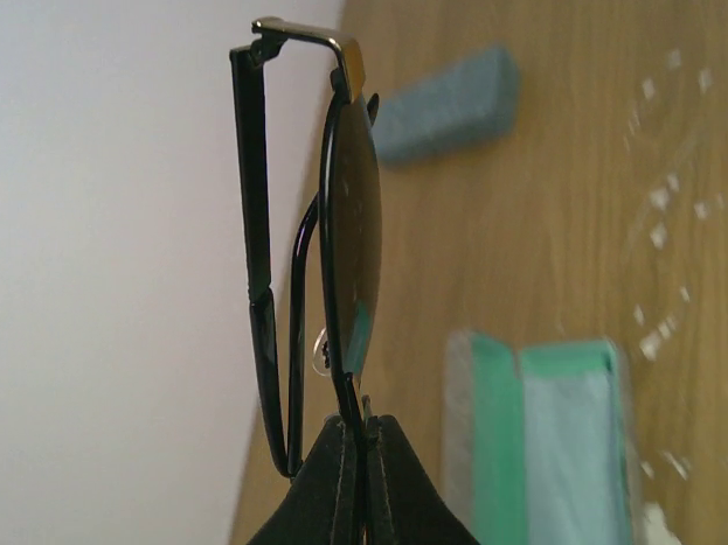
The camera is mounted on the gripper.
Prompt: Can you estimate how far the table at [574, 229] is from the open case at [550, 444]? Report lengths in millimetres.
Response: 145 mm.

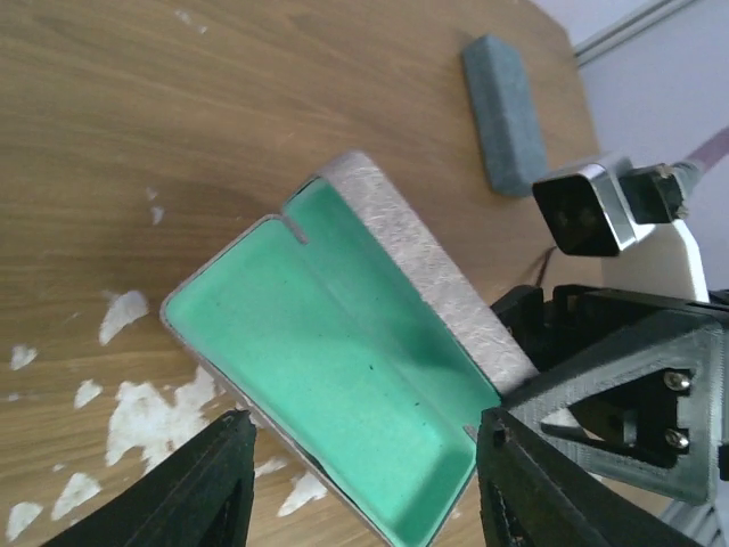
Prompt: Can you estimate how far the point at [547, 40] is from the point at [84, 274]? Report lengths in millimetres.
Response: 695 mm.

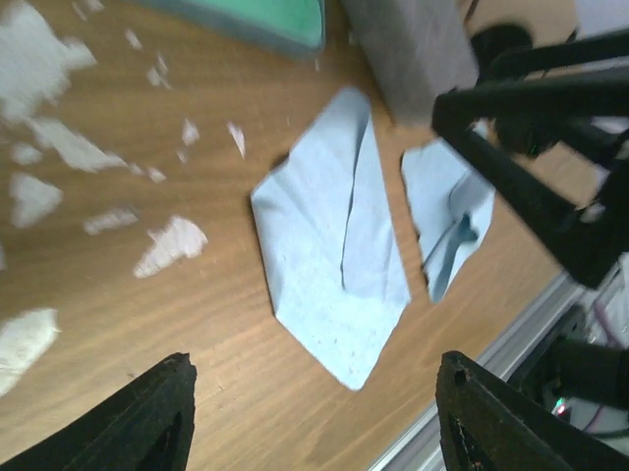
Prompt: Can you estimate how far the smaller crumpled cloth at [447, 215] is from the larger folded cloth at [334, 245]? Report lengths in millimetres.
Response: 121 mm.

